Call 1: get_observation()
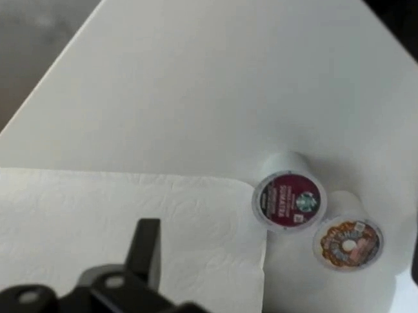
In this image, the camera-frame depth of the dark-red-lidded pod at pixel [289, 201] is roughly 12.4 inches.
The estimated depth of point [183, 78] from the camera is 13.1 inches.
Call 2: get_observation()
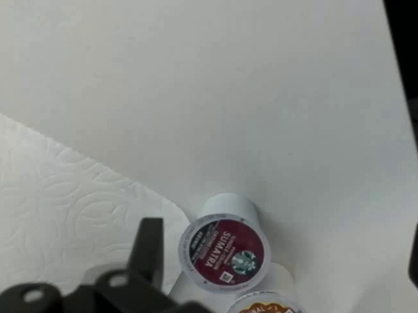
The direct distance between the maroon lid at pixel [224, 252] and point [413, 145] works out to 4.8 inches.
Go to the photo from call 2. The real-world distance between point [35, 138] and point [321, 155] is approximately 6.7 inches.
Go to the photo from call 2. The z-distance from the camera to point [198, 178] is 11.2 inches.
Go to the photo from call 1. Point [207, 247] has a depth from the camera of 15.1 inches.
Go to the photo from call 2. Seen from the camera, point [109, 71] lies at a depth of 10.7 inches.
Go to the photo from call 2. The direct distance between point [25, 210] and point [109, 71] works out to 4.2 inches.
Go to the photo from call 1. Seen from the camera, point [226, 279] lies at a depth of 15.5 inches.
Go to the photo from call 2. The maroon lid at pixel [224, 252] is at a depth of 9.8 inches.
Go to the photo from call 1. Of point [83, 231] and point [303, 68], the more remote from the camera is point [83, 231].
